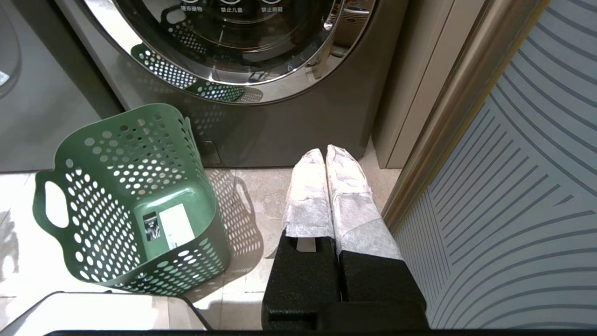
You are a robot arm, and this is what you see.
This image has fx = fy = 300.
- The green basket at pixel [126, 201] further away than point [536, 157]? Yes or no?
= yes
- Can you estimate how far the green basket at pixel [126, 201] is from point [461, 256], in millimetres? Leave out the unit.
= 828
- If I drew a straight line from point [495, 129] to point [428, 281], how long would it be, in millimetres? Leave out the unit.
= 250
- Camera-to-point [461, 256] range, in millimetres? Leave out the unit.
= 352
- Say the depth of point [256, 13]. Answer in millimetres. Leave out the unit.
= 561
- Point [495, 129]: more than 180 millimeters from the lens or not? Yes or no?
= yes
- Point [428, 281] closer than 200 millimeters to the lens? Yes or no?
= no
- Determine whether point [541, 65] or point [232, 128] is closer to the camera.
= point [541, 65]
